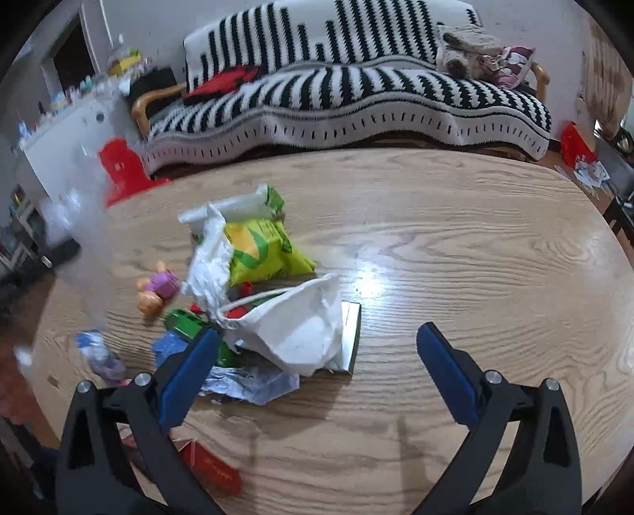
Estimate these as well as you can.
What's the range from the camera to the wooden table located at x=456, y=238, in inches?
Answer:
9 in
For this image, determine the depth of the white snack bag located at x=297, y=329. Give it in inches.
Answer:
5 in
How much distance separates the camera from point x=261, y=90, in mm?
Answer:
669 mm
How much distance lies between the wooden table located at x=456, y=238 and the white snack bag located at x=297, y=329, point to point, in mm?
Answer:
190 mm
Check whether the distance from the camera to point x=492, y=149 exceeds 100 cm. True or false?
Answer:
false
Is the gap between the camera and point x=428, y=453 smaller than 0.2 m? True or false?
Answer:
true
